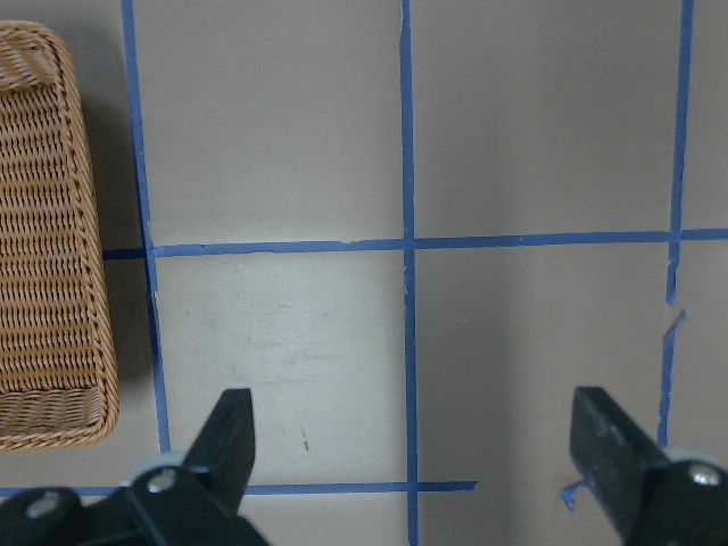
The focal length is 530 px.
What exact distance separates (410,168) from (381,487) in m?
0.297

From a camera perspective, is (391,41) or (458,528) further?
(458,528)

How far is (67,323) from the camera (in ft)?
1.540

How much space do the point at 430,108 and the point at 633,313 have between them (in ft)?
0.854

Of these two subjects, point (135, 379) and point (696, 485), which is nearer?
point (696, 485)

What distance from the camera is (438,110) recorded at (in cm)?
46.4

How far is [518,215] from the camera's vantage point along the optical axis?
1.547ft

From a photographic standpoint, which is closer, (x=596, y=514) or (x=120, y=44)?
(x=120, y=44)

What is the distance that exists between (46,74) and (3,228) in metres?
0.139

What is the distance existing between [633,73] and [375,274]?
0.287 meters

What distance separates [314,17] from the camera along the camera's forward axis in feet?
1.501

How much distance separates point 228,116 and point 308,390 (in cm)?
25.8

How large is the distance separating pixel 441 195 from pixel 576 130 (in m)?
0.131

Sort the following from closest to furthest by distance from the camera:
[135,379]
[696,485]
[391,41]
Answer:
[696,485] < [391,41] < [135,379]

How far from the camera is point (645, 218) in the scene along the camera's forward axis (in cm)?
47.1

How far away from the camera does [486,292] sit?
478mm

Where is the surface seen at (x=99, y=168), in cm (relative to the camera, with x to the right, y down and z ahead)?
(-24.2, -9.3, 47.2)

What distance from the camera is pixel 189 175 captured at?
1.549 ft

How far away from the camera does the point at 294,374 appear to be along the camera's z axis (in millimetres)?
487

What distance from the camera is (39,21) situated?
461 millimetres

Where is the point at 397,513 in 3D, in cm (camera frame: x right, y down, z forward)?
(2.7, 22.8, 49.5)

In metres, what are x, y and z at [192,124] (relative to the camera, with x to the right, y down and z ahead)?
(-0.157, -0.131, 0.468)

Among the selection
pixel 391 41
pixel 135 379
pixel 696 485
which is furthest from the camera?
pixel 135 379
